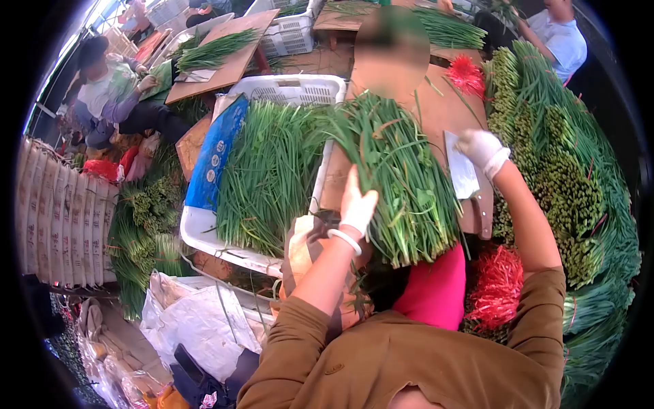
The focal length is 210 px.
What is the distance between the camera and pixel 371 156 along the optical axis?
1.529ft

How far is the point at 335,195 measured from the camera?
49.8cm

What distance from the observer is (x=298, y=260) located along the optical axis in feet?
1.32

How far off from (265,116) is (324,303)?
0.72 m

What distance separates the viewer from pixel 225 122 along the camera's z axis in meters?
0.68

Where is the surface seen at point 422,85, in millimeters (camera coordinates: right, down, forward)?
(283, -385, 550)

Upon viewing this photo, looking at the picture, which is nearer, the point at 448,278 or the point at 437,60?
the point at 448,278

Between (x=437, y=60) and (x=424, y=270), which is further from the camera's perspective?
(x=437, y=60)

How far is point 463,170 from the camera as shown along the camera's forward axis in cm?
47.5

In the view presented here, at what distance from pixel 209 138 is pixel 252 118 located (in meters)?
0.20

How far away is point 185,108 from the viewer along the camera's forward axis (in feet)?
2.89

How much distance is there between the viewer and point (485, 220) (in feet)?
1.42

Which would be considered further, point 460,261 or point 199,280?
point 199,280

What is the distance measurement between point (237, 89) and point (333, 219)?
2.264 ft

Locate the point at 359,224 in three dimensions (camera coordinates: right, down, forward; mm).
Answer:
(49, 37, 408)

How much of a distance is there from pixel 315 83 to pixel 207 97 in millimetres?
704

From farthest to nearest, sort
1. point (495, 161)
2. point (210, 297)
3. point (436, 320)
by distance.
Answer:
point (210, 297) > point (436, 320) > point (495, 161)

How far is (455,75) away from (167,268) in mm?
1447

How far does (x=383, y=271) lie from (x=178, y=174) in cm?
126.0

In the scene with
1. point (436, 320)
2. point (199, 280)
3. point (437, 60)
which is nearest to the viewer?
point (436, 320)

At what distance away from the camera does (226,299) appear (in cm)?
52.8

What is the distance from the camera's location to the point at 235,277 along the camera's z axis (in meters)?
0.85

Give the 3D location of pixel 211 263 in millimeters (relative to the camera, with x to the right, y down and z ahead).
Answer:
(-611, 290, 886)
